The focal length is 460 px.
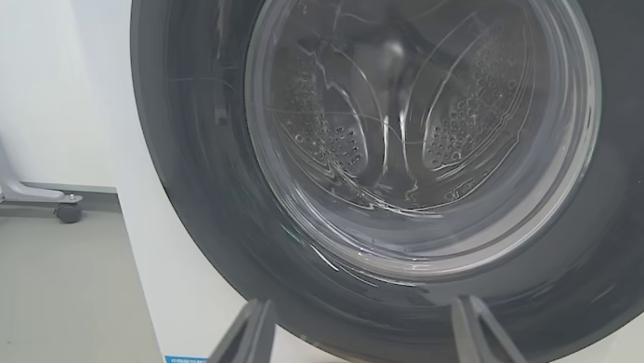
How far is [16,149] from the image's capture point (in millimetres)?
1167

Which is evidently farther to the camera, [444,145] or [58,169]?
[58,169]

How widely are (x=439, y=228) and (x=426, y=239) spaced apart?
0.018 m

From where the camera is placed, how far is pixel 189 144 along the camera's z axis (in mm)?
427

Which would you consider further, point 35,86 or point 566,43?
point 35,86

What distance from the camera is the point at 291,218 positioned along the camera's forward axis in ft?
1.540

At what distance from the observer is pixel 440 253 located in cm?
46.4

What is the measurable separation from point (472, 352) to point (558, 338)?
353 millimetres

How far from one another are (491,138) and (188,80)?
28.0 cm

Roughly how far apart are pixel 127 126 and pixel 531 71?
0.368m

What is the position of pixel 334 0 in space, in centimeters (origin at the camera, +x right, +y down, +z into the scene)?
(1.1, -15.2, 40.6)

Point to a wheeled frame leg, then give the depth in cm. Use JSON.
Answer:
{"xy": [67, 210], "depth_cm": 119.6}

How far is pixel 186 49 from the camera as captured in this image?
40.3cm

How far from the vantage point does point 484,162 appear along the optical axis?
1.465 feet

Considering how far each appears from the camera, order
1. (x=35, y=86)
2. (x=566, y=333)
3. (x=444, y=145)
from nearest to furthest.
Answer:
(x=566, y=333), (x=444, y=145), (x=35, y=86)

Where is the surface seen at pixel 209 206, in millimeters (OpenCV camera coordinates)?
(-105, 25, 445)

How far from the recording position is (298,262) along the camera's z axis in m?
0.460

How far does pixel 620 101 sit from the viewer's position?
35.2 cm
